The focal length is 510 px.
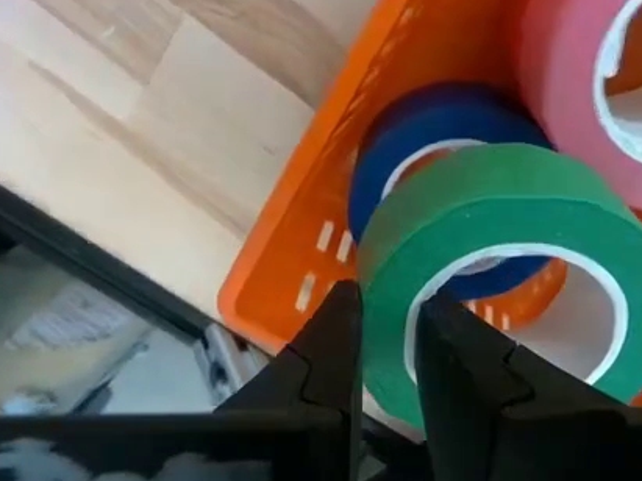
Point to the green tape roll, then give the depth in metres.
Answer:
(522, 225), 0.082 metres

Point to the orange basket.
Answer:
[319,241]

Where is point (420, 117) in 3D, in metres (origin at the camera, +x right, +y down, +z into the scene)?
(0.023, -0.029, 0.117)

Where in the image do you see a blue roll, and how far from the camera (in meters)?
[436,133], 0.116 meters

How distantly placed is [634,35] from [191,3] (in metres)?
0.12

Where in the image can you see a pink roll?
[631,53]

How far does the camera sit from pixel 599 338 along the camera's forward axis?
0.313ft

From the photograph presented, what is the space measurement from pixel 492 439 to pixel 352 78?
0.197 ft

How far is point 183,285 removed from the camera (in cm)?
19.9

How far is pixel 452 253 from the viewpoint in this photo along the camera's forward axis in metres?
0.09

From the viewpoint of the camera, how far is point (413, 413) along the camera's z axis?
0.10 metres

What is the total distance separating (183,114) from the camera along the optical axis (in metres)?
0.16

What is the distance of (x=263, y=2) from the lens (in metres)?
0.14

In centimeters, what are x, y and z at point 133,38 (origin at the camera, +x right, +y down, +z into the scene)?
(-5.6, -6.0, 15.3)

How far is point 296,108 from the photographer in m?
0.16

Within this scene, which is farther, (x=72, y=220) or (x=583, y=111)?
(x=72, y=220)

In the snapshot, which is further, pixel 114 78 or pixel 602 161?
pixel 114 78

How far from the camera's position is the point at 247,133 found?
16.3 cm

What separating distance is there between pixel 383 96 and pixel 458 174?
0.06 meters

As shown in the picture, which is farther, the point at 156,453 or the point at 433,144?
the point at 433,144

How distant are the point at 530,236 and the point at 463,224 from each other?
0.01 metres
